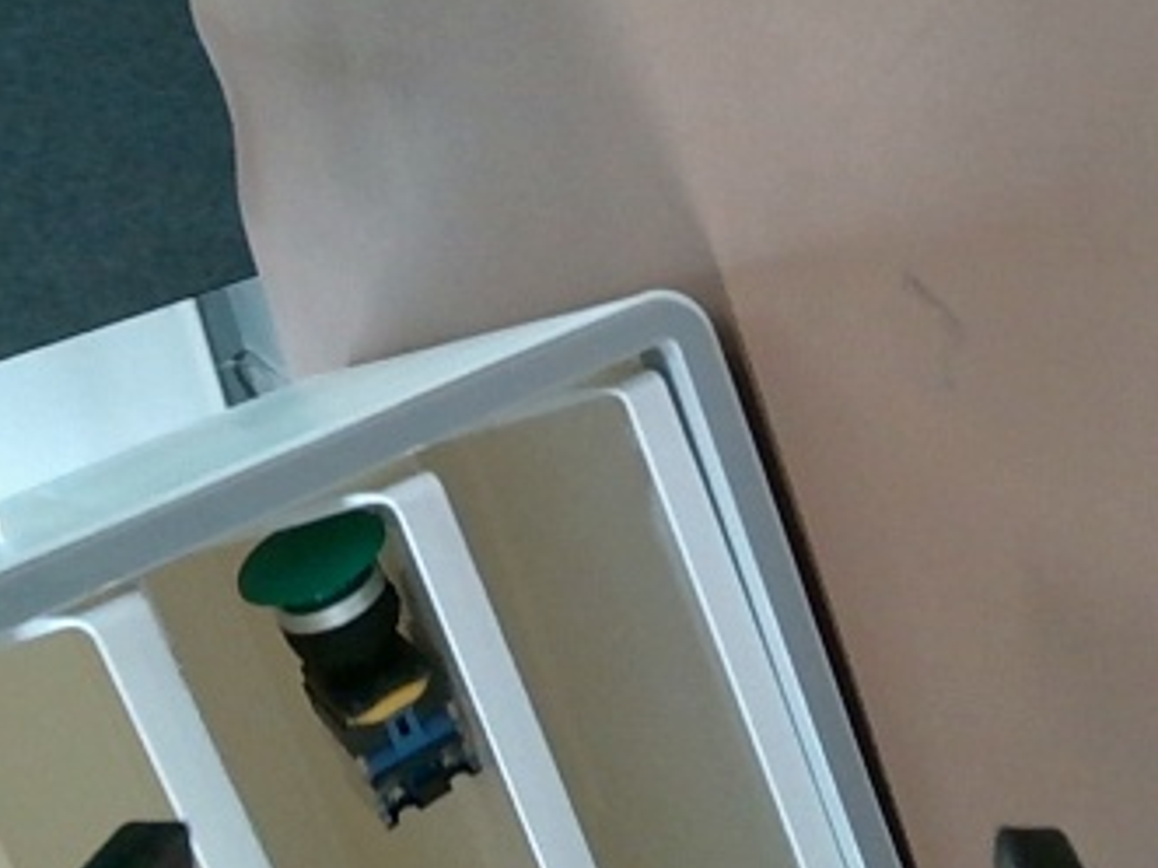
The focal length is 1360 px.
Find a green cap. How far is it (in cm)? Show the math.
Position in the image: (313, 565)
Opposite edges: (239, 588), (380, 547)
Size in the image = √((380 - 239)² + (588 - 547)²) = 147 px
True size ≈ 3.7 cm
Distance = focal length · true size / size in the image = 1360 · 3.7 / 147 = 34.2 cm
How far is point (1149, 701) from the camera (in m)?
0.266
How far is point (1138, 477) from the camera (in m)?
0.246
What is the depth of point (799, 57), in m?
0.285
